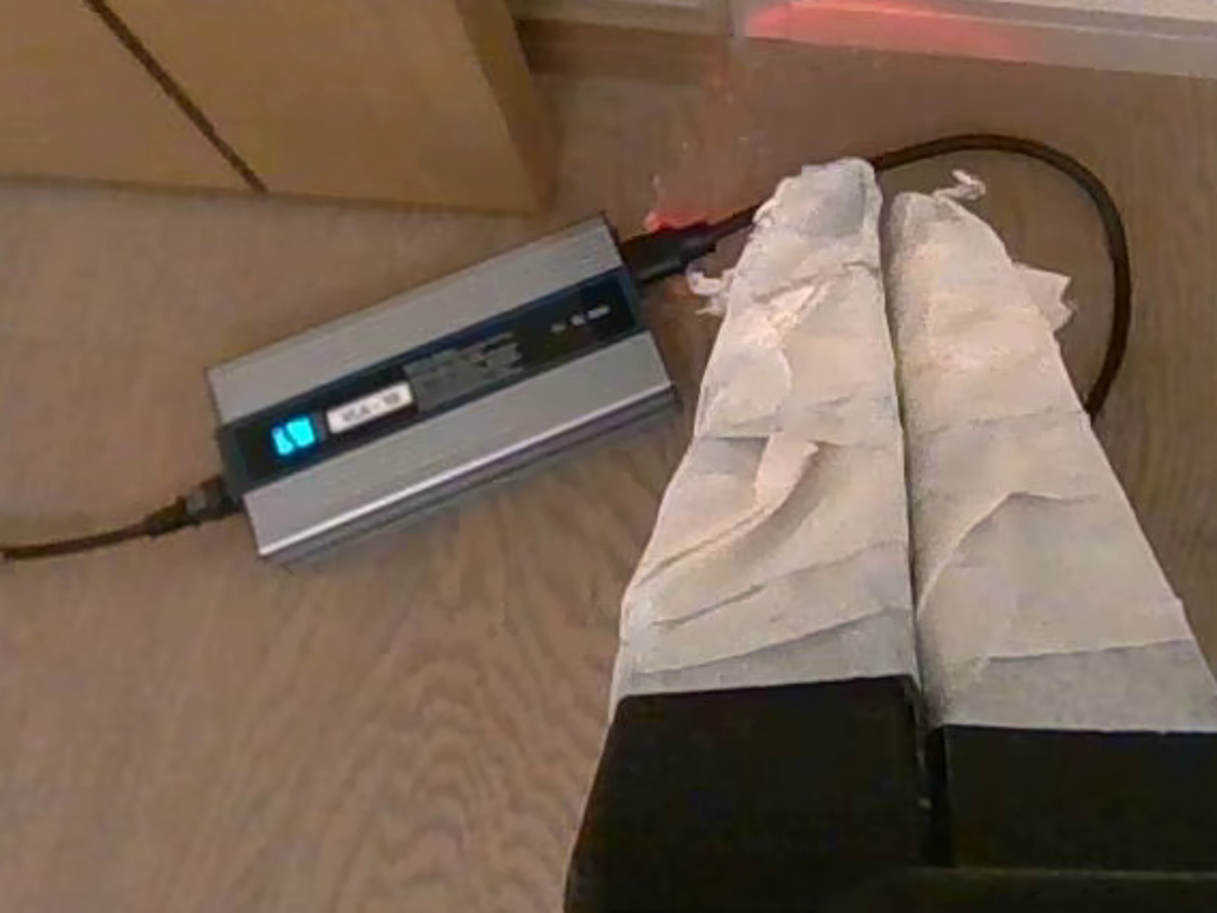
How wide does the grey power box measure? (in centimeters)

about 10.7 centimeters

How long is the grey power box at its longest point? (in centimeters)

about 22.2 centimeters

